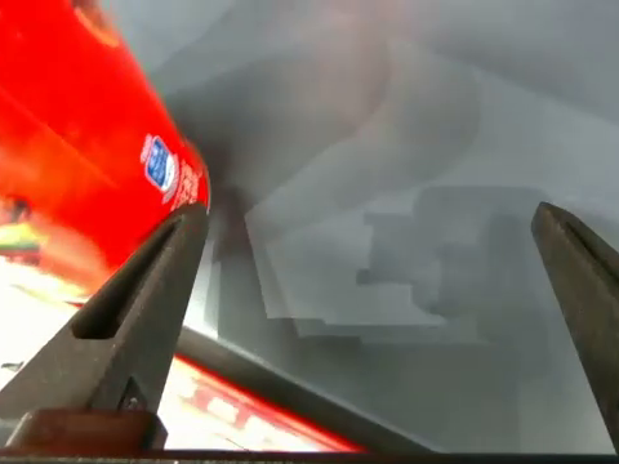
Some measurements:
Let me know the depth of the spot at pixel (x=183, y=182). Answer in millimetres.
126 millimetres
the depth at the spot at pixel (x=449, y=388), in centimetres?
13.2 centimetres
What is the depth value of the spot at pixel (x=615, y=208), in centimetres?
15.1 centimetres
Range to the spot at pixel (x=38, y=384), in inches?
2.8 inches
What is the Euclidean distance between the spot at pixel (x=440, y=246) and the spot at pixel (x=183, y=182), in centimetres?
8.7 centimetres
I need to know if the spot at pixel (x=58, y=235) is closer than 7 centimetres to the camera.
nope
